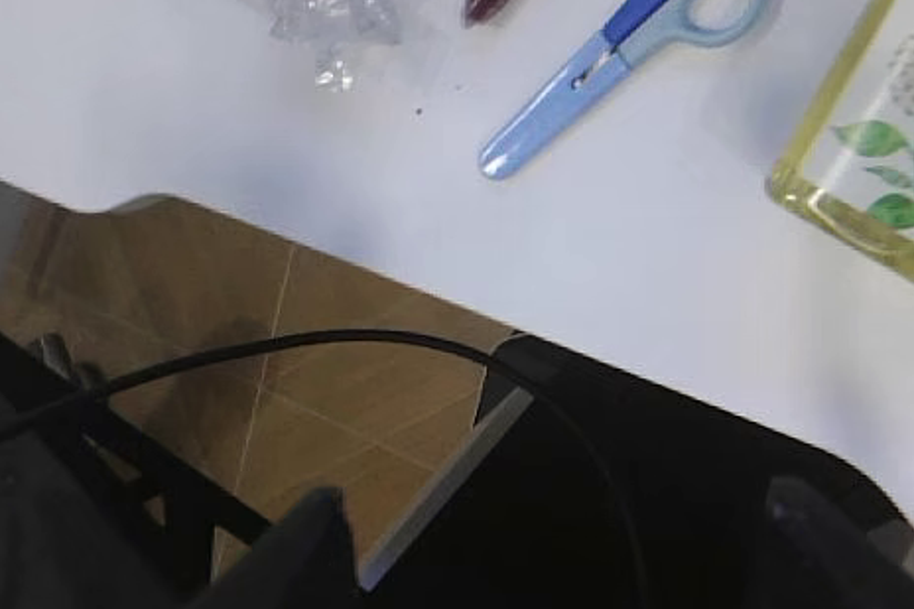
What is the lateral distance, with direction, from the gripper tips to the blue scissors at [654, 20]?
4.2 centimeters right
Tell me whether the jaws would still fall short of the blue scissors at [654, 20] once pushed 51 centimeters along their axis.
no
